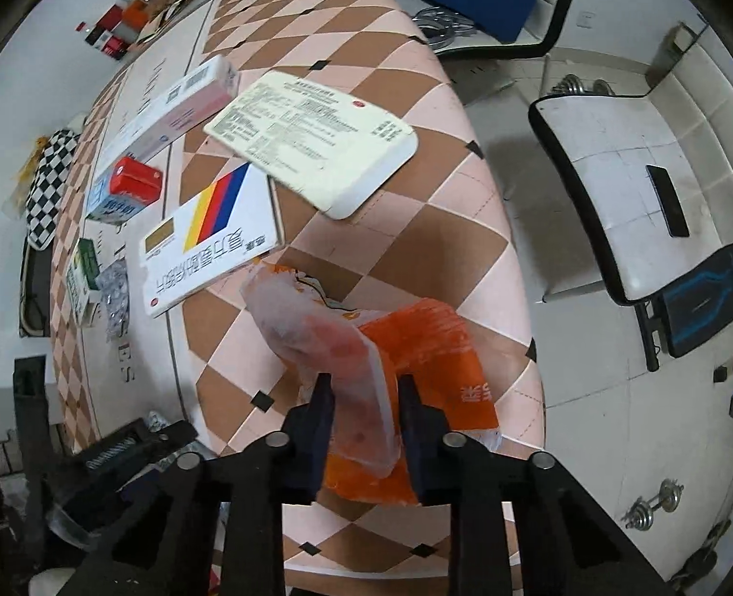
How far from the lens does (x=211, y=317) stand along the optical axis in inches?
7.53

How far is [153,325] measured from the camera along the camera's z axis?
8.27 inches

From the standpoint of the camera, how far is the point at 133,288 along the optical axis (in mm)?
224

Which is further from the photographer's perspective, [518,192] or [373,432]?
[518,192]

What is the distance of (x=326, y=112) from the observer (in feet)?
0.515

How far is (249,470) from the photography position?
0.205ft

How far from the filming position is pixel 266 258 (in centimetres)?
18.2

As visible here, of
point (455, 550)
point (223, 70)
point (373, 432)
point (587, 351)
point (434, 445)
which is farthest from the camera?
point (587, 351)

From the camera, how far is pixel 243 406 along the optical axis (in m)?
0.178

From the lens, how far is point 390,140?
0.483ft

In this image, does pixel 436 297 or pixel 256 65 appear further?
pixel 256 65

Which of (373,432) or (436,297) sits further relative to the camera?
(436,297)

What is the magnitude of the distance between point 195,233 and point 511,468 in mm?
232

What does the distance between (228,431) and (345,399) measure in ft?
0.412

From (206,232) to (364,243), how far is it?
11.7 cm

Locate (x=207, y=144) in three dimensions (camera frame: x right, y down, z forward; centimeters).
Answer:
(-14.4, -14.0, 21.5)

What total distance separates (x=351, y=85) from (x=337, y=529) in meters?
0.311

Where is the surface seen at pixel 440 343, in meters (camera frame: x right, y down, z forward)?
(0.031, 0.019, 0.120)

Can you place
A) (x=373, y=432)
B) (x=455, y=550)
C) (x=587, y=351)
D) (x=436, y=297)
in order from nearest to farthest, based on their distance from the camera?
(x=455, y=550) → (x=373, y=432) → (x=436, y=297) → (x=587, y=351)

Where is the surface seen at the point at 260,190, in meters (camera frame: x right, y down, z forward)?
(-0.070, -0.072, 0.180)

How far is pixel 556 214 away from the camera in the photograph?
0.785m

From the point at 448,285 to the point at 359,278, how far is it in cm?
4.9

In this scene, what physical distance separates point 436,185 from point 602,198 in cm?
47.5
